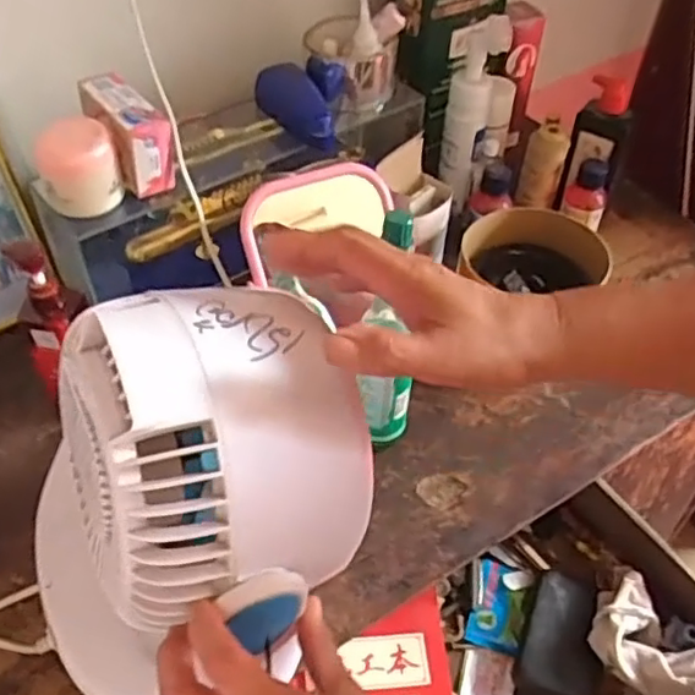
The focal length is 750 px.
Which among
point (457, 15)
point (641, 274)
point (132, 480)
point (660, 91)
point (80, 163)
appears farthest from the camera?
point (660, 91)

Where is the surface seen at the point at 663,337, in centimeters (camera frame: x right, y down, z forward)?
(16.1, -0.3, 38.7)

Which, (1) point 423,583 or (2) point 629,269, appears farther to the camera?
(2) point 629,269

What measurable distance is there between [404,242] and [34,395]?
0.413 meters

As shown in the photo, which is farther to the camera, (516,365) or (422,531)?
(422,531)

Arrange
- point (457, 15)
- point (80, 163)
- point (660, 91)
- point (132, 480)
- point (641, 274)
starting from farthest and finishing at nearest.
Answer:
point (660, 91) → point (641, 274) → point (457, 15) → point (80, 163) → point (132, 480)

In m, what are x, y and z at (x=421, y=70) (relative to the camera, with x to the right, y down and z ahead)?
(0.079, -0.294, 0.837)

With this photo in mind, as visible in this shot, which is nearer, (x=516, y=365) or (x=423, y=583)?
(x=516, y=365)

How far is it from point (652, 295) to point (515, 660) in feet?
1.406

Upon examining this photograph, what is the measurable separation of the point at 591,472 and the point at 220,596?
42.0 cm

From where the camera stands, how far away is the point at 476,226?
2.445ft

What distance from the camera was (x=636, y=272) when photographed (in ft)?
2.914

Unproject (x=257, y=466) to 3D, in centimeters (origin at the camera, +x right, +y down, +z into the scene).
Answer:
(-4.5, 6.1, 37.1)

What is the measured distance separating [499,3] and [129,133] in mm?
439

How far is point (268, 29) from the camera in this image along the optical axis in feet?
2.730

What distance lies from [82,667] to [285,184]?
1.389 ft

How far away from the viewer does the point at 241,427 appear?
369 mm

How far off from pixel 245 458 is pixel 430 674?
1.195 ft

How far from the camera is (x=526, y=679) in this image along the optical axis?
2.158 ft

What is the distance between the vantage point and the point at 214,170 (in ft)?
2.760

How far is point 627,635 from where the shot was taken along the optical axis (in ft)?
2.162

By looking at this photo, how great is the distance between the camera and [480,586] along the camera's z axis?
2.338ft

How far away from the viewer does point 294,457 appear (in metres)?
0.387
